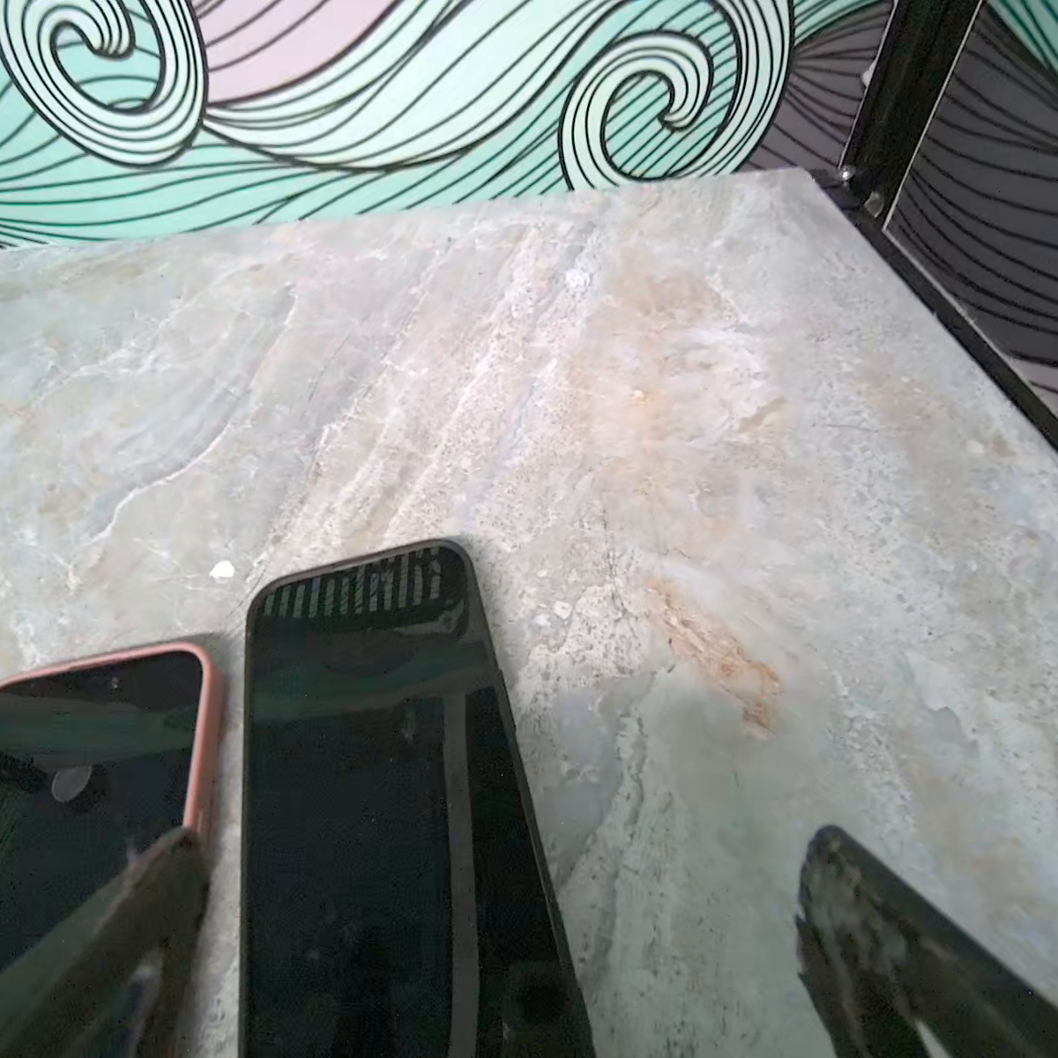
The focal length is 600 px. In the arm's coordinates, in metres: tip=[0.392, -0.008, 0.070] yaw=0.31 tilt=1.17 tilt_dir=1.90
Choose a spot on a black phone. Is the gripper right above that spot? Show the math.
Black phone: at (400, 923)
Where the gripper would land: (500, 920)
Error right in the picture: about -0.023 m
Error up in the picture: about 0.000 m
Picture right, in the arm's axes = (cos(yaw), sin(yaw)) = (cos(0.31), sin(0.31)) = (0.952, 0.305)
Picture up, in the arm's axes = (-sin(yaw), cos(yaw)) = (-0.305, 0.952)
Move = error right * picture right + error up * picture up = -0.023 * (0.952, 0.305) + 0.000 * (-0.305, 0.952) = (-0.022, -0.007) m
New position = tip + move = (0.392, -0.008) + (-0.022, -0.007) = (0.370, -0.015) m
Distance to move = sqrt((-0.022)^2 + (-0.007)^2) = 0.023 m
Lined up (within 0.02 m)? 0.023 >= 0.02, so no
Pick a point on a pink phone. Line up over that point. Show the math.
Pink phone: at (83, 751)
Where the gripper would land: (500, 920)
Error right in the picture: about -0.117 m
Error up in the picture: about 0.039 m
Picture right, in the arm's axes = (cos(yaw), sin(yaw)) = (cos(0.31), sin(0.31)) = (0.952, 0.305)
Picture up, in the arm's axes = (-sin(yaw), cos(yaw)) = (-0.305, 0.952)
Move = error right * picture right + error up * picture up = -0.117 * (0.952, 0.305) + 0.039 * (-0.305, 0.952) = (-0.123, 0.001) m
New position = tip + move = (0.392, -0.008) + (-0.123, 0.001) = (0.269, -0.007) m
Distance to move = sqrt((-0.123)^2 + 0.001^2) = 0.123 m
Lined up already (within 0.02 m)? 0.123 >= 0.02, so no
